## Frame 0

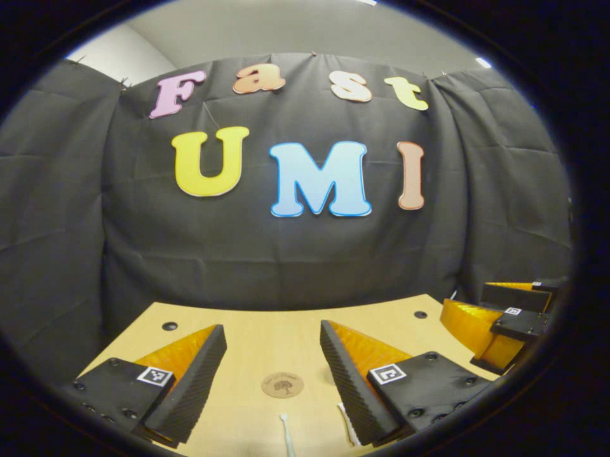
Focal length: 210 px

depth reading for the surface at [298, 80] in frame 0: 22.4 inches.
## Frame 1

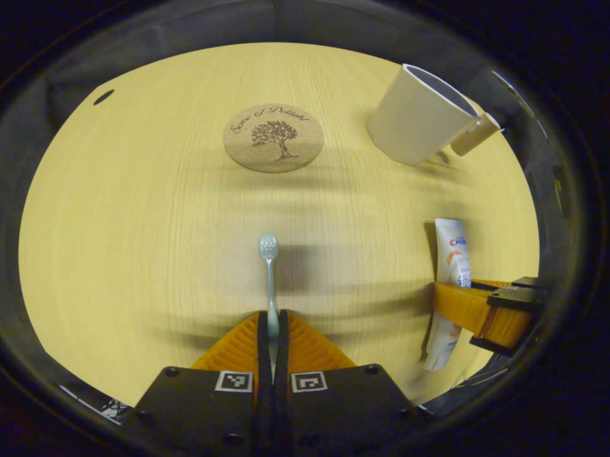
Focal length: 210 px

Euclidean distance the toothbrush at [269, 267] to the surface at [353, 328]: 3.7 inches.
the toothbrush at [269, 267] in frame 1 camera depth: 5.7 inches.
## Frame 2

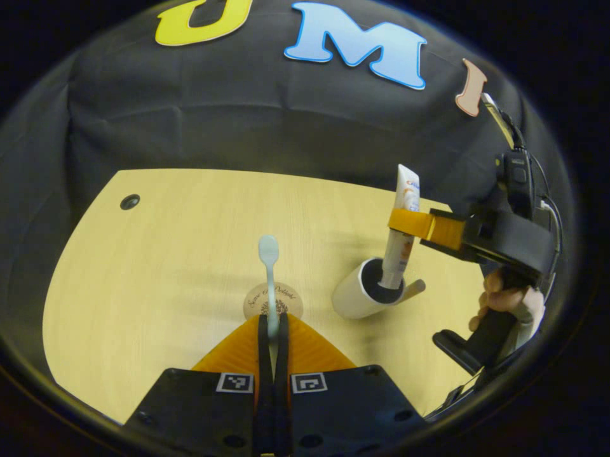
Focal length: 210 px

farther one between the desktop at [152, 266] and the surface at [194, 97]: The surface at [194, 97].
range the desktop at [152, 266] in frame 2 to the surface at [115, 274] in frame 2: 3.3 inches.
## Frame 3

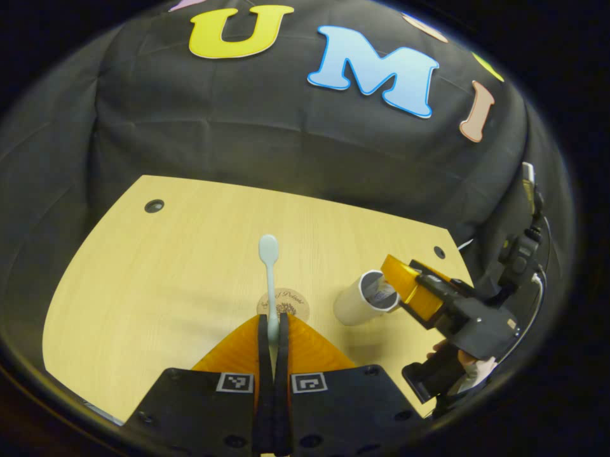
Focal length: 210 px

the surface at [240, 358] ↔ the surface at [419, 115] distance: 31.6 inches.
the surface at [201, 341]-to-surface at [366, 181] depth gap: 17.8 inches.
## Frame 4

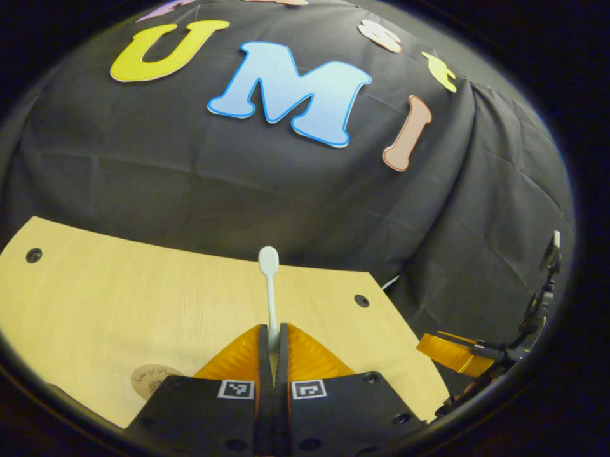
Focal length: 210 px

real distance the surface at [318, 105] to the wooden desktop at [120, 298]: 29.0 inches.
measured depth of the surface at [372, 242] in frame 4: 29.6 inches.
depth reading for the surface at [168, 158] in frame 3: 23.5 inches.
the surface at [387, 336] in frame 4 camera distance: 19.4 inches.
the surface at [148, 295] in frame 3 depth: 11.5 inches.
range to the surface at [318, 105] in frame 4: 19.3 inches.
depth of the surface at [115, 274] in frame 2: 9.5 inches.
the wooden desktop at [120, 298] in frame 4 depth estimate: 10.0 inches.
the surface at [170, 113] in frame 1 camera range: 6.3 inches.
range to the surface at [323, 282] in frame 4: 24.7 inches.
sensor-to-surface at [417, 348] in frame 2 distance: 11.5 inches.
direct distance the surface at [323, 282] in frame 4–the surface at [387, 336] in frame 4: 11.4 inches.
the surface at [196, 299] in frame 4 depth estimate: 14.4 inches.
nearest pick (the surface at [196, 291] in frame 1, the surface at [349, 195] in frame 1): The surface at [196, 291] in frame 1.
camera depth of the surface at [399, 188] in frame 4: 25.8 inches.
